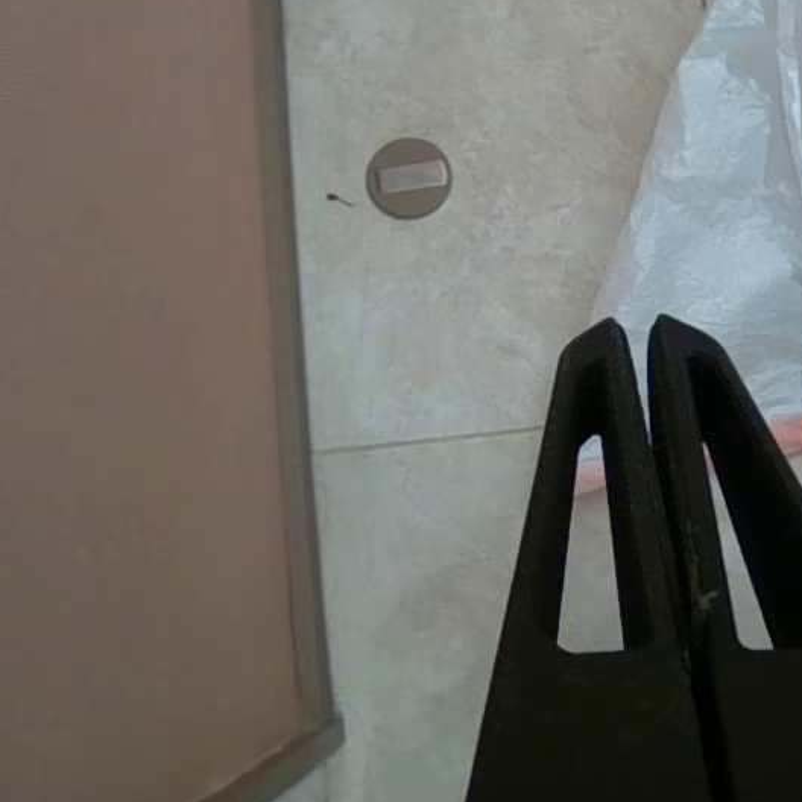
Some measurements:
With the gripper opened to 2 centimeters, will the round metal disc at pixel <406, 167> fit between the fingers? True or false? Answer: False.
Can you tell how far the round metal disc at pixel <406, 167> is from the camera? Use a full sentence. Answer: The z-distance from the camera to the round metal disc at pixel <406, 167> is 69.9 centimeters.
